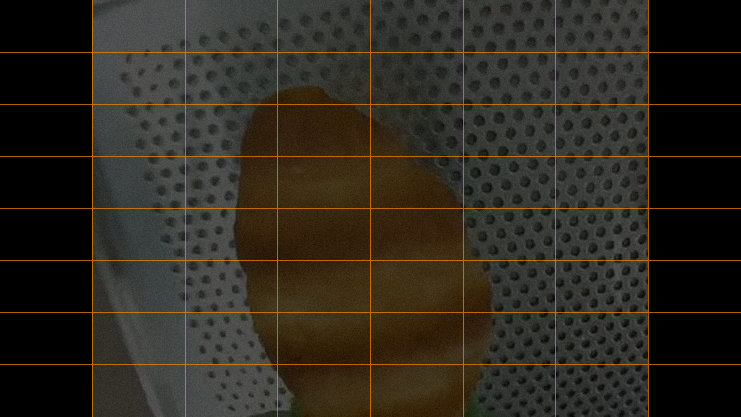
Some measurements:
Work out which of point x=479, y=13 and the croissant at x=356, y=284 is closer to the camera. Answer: croissant at x=356, y=284
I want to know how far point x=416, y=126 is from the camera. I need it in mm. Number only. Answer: 232
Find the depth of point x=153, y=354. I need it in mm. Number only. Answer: 261
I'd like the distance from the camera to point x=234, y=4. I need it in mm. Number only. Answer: 213
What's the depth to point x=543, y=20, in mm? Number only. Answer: 216
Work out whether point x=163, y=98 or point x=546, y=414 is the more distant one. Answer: point x=546, y=414
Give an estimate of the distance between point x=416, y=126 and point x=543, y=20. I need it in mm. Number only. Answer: 65
